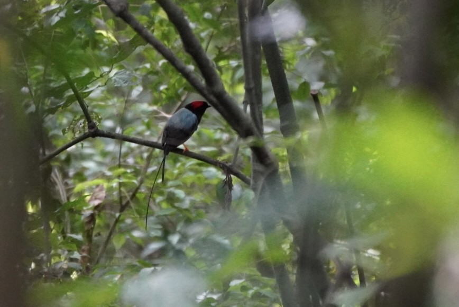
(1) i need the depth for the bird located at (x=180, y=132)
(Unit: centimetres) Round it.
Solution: about 141 cm
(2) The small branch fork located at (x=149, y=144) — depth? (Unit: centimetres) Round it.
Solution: about 112 cm
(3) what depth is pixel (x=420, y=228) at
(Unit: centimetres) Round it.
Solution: about 65 cm
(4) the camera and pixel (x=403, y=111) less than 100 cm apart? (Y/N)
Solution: Y
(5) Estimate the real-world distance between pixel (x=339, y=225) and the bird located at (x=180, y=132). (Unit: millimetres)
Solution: about 692 mm
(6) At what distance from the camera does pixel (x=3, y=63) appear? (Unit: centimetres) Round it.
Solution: about 73 cm
